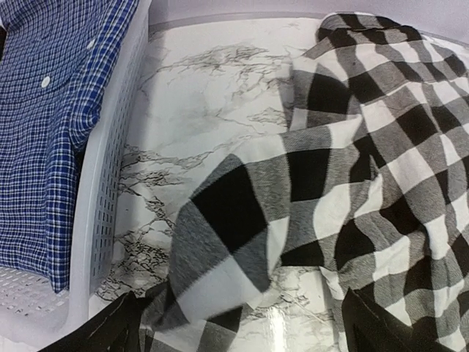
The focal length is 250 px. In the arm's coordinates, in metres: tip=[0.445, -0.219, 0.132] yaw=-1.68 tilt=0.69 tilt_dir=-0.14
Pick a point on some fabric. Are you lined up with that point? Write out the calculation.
Fabric: pixel (383, 136)
Where the gripper would land, going straight down: (239, 276)
Error right in the picture ≈ 0.162 m
Error up in the picture ≈ 0.134 m
Picture right, in the arm's axes = (cos(yaw), sin(yaw)) = (cos(-1.68), sin(-1.68)) = (-0.109, -0.994)
Picture up, in the arm's axes = (-sin(yaw), cos(yaw)) = (0.994, -0.109)
Move = error right × picture right + error up × picture up = 0.162 × (-0.109, -0.994) + 0.134 × (0.994, -0.109) = (0.116, -0.176) m
Goal = tip + move = (0.445, -0.219) + (0.116, -0.176) = (0.561, -0.395) m
Distance to move = √(0.116² + (-0.176)²) = 0.211 m
Lined up (within 0.02 m)? 0.211 ≥ 0.02, so no
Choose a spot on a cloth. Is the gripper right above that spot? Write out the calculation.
Cloth: pixel (54, 75)
Where the gripper would land, going straight down: (239, 276)
Error right in the picture ≈ -0.181 m
Error up in the picture ≈ 0.178 m
Picture right, in the arm's axes = (cos(yaw), sin(yaw)) = (cos(-1.68), sin(-1.68)) = (-0.109, -0.994)
Picture up, in the arm's axes = (-sin(yaw), cos(yaw)) = (0.994, -0.109)
Move = error right × picture right + error up × picture up = -0.181 × (-0.109, -0.994) + 0.178 × (0.994, -0.109) = (0.197, 0.161) m
Goal = tip + move = (0.445, -0.219) + (0.197, 0.161) = (0.642, -0.058) m
Distance to move = √(0.197² + 0.161²) = 0.254 m
Lined up (within 0.02 m)? 0.254 ≥ 0.02, so no
